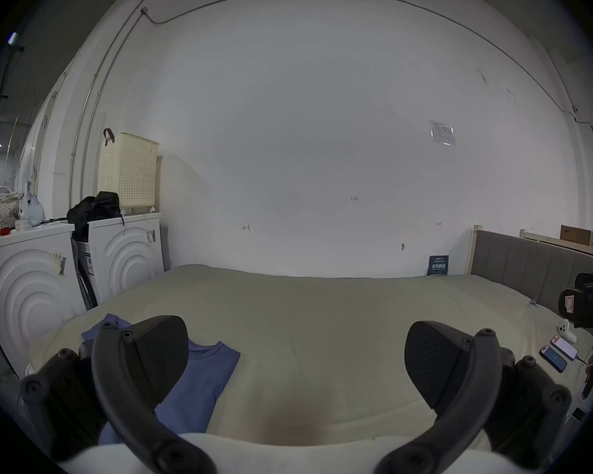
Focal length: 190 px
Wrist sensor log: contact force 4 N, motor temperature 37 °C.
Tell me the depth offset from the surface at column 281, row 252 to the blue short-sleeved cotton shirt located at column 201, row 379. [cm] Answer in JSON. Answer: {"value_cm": -80.4}
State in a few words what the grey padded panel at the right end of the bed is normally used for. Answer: Leaning against in bed
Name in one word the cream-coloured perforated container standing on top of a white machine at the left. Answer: Basket
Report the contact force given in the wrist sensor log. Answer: The contact force is 4 N.
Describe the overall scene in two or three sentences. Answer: A wide-angle view looks across a large bed with a pale greenish sheet towards a mostly bare white wall, with a pair of dark gripper parts in the foreground. A blue garment lies on the left part of the bed, and two white machines stand beyond it. A grey padded headboard is on the right, with a few small items near it.
